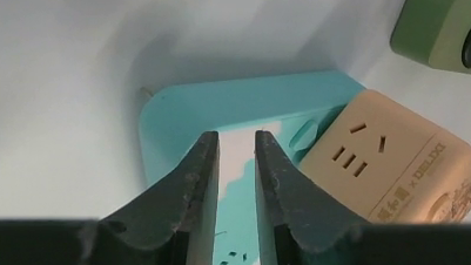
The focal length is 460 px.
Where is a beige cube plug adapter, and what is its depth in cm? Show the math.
Position in the image: (389, 164)
Edges: (330, 127), (466, 212)
Size in pixels = √((466 - 330)² + (212 - 127)²) = 160 px
Physical size ≈ 6.8 cm
Distance from the camera = focal length × physical size / size in pixels = 460 × 6.8 / 160 = 19.6 cm
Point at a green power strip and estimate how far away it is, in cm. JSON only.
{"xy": [451, 31], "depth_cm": 25.6}
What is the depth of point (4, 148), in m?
0.180
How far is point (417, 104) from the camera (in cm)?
32.3
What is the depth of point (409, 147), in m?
0.188
